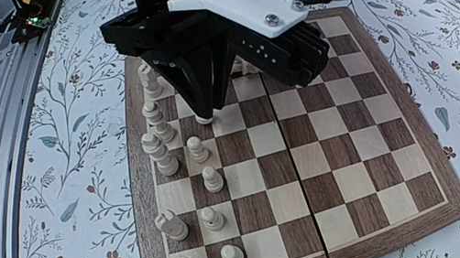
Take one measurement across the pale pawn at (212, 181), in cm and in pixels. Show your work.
Real span ≈ 2.2 cm
Opposite edges: (202, 171), (221, 190)
Span in the image = √((221 - 202)² + (190 - 171)²) = 27 px
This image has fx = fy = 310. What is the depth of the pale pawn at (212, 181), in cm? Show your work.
Distance from the camera = focal length × real span / span in the image = 310 × 2.2 / 27 = 25.3 cm
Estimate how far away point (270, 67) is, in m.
0.16
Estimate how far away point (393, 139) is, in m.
0.28
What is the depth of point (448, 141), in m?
0.30
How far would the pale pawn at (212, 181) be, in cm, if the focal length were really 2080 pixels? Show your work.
Distance from the camera = focal length × real span / span in the image = 2080 × 2.2 / 27 = 169.5 cm
